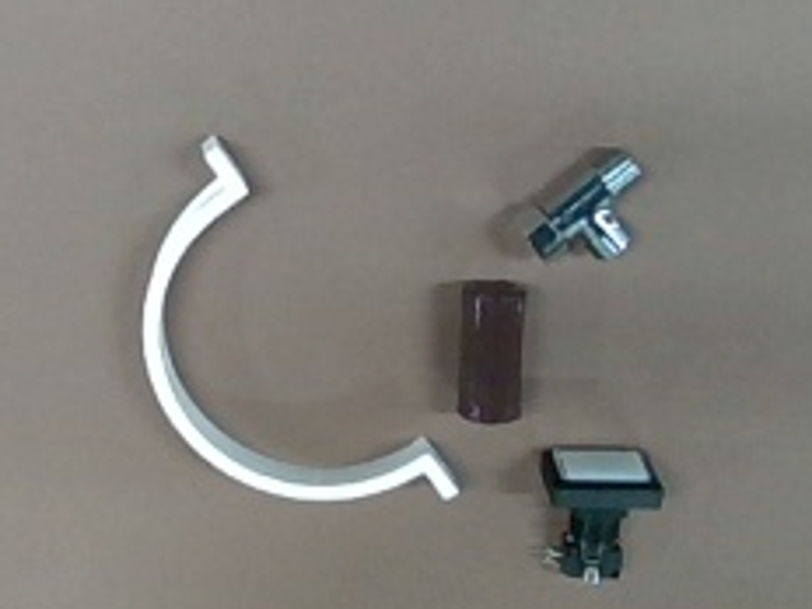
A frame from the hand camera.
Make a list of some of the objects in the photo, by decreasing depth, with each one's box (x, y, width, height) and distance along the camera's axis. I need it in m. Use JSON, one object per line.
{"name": "white curved plastic handle", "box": [140, 136, 318, 368], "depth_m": 0.631}
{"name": "brown cylinder", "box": [458, 280, 70, 144], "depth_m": 0.605}

